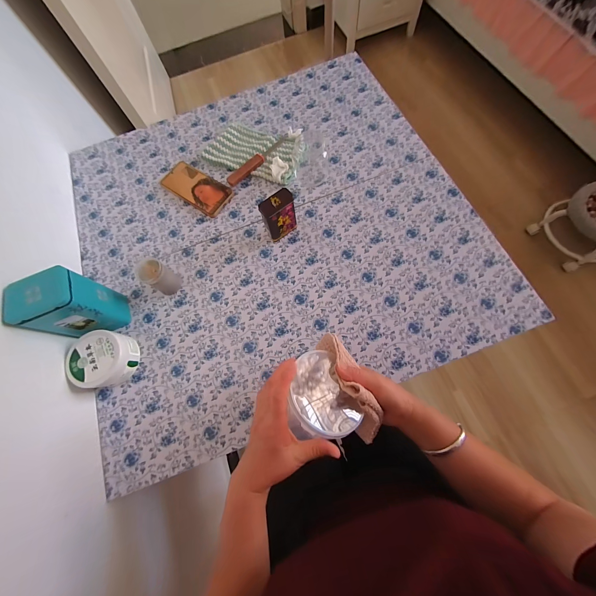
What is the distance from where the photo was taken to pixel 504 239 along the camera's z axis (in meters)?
1.22

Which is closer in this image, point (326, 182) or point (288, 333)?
point (288, 333)

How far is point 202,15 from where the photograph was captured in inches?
70.16

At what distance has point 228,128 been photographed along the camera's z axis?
24.49 inches

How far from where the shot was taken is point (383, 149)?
0.58m

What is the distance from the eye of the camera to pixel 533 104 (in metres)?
1.17

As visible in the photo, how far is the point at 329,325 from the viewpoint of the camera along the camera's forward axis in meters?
0.46

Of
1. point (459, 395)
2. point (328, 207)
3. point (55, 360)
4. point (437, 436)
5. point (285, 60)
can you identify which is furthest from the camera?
point (285, 60)

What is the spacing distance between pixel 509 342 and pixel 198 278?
1110 mm

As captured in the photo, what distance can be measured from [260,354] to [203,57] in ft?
7.09

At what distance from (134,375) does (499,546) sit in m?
0.52

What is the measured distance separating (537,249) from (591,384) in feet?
1.81

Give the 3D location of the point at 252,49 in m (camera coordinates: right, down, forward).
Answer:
(-0.314, -1.731, 1.781)

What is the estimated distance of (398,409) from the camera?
322 millimetres

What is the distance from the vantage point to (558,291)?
3.523 feet

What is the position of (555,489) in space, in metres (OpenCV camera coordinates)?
(0.849, 0.631, 0.845)

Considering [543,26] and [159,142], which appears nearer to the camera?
[159,142]

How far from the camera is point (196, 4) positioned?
1.74 metres

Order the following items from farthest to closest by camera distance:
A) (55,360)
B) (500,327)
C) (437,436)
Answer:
(500,327) → (55,360) → (437,436)

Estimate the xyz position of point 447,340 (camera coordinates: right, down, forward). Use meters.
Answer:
(0.257, 0.073, 0.440)

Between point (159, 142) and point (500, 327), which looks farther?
point (159, 142)

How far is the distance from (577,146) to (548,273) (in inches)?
22.05

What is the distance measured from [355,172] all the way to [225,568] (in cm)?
66.5
